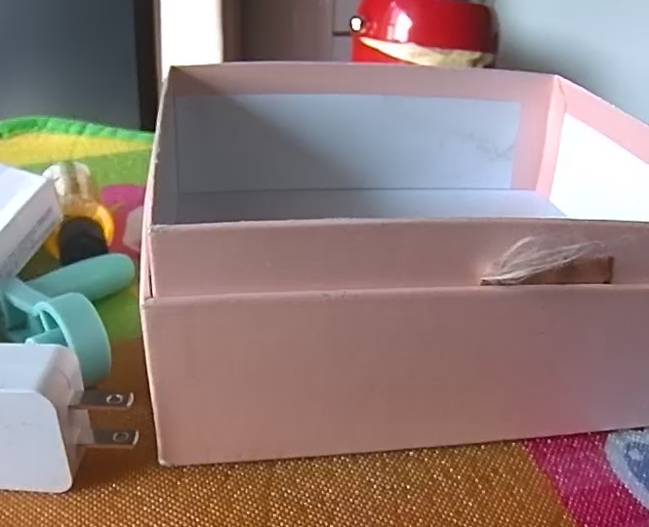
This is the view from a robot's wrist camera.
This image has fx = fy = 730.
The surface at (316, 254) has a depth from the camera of 6.6 inches.
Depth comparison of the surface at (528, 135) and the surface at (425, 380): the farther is the surface at (528, 135).
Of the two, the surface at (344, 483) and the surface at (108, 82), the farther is the surface at (108, 82).
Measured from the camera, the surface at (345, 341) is 7.0 inches away.
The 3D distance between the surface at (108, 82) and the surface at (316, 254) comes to 43.8 inches.
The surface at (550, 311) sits 7.2 inches from the camera.
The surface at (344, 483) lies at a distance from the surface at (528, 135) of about 9.7 inches.
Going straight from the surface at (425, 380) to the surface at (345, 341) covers 1.0 inches.
